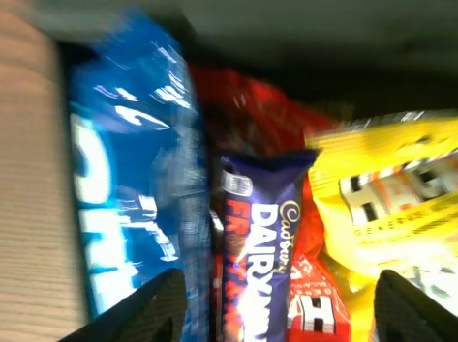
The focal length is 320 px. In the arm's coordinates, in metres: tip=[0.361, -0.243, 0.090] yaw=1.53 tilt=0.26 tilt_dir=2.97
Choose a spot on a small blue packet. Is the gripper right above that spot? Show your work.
Small blue packet: at (136, 121)
Where the gripper would land: (271, 243)
Offset right in the picture ~ -0.044 m
Offset up in the picture ~ 0.048 m
Picture right, in the arm's axes = (cos(yaw), sin(yaw)) = (cos(1.53), sin(1.53)) = (0.041, 0.999)
Picture up, in the arm's axes = (-sin(yaw), cos(yaw)) = (-0.999, 0.041)
Move = offset right * picture right + offset up * picture up = -0.044 * (0.041, 0.999) + 0.048 * (-0.999, 0.041) = (-0.050, -0.042) m
Target = tip + move = (0.361, -0.243) + (-0.050, -0.042) = (0.311, -0.285) m
Distance to move = sqrt((-0.050)**2 + (-0.042)**2) = 0.065 m
Lined up (within 0.02 m)? 0.065 >= 0.02, so no
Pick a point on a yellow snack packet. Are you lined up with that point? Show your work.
Yellow snack packet: at (398, 174)
Where the gripper would land: (271, 243)
Offset right in the picture ~ 0.060 m
Offset up in the picture ~ 0.023 m
Picture right, in the arm's axes = (cos(yaw), sin(yaw)) = (cos(1.53), sin(1.53)) = (0.041, 0.999)
Picture up, in the arm's axes = (-sin(yaw), cos(yaw)) = (-0.999, 0.041)
Move = offset right * picture right + offset up * picture up = 0.060 * (0.041, 0.999) + 0.023 * (-0.999, 0.041) = (-0.021, 0.061) m
Target = tip + move = (0.361, -0.243) + (-0.021, 0.061) = (0.340, -0.182) m
Distance to move = sqrt((-0.021)**2 + 0.061**2) = 0.065 m
Lined up (within 0.02 m)? 0.065 >= 0.02, so no
